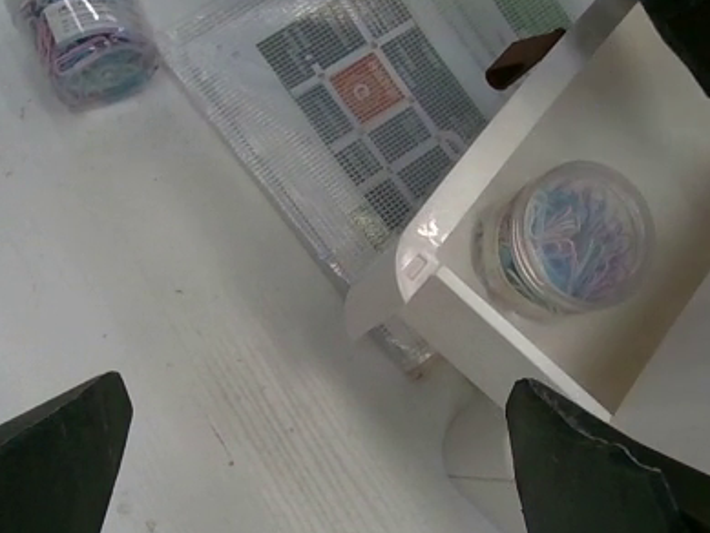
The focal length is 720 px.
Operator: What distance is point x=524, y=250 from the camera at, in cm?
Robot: 28.2
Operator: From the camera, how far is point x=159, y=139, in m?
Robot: 0.385
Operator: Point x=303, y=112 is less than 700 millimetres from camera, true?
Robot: Yep.
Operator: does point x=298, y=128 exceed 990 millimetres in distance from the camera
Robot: Nope.
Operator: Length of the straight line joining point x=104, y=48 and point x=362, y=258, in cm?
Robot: 16.6
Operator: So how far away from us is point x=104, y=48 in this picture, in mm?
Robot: 344
